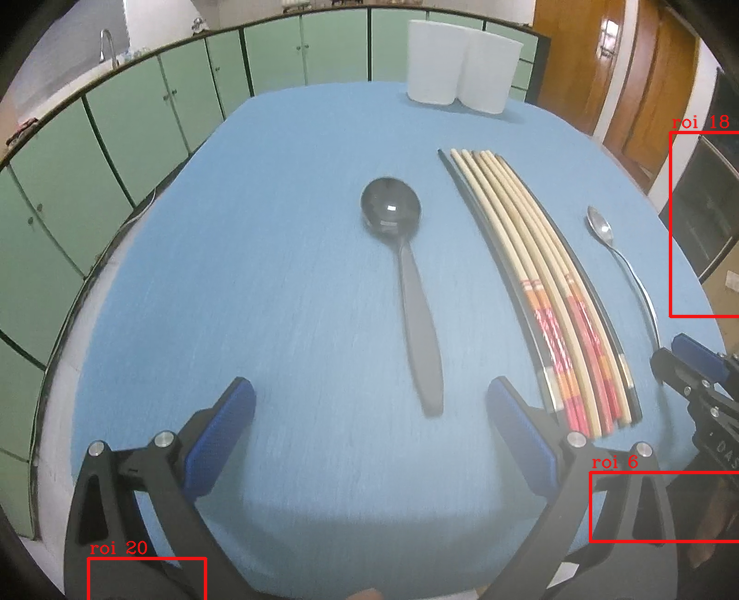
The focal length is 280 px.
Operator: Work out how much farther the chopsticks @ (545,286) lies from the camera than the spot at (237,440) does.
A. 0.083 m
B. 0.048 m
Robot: B
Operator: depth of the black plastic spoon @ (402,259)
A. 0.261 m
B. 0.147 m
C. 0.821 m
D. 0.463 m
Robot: B
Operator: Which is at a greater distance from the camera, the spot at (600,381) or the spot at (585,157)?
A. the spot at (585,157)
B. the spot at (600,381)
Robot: A
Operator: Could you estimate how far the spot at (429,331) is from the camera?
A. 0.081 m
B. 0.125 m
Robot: B
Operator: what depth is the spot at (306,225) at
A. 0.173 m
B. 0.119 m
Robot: A
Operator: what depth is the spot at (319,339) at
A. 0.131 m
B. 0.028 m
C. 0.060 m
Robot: A
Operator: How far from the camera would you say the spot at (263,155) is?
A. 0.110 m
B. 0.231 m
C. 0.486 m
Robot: B
